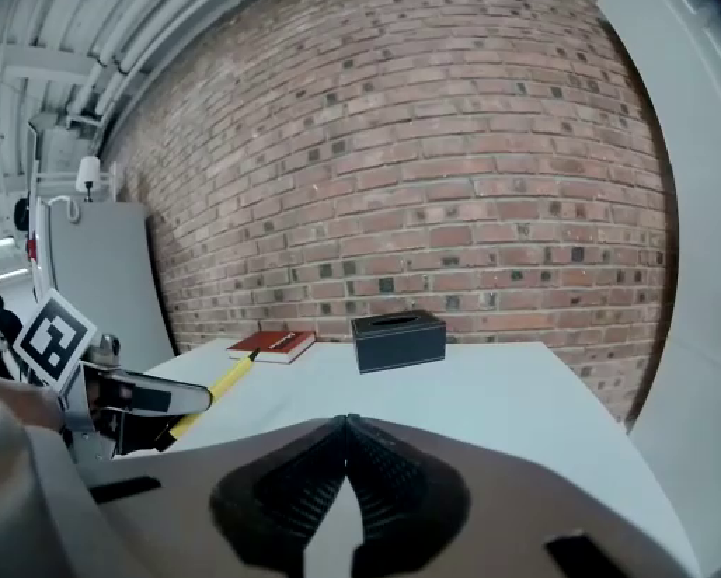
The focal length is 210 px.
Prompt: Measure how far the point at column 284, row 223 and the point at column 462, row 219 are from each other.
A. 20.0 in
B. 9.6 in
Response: A.

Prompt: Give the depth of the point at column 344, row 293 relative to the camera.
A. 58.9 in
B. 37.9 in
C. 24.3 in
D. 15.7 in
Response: C.

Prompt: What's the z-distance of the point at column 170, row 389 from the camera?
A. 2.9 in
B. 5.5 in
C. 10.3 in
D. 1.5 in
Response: B.

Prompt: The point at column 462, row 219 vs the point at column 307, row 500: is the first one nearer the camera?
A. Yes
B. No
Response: B.

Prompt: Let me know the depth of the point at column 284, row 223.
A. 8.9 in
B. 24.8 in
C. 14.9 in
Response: B.

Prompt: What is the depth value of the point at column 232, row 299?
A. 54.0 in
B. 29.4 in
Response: B.

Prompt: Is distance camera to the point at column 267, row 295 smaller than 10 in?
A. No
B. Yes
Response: A.

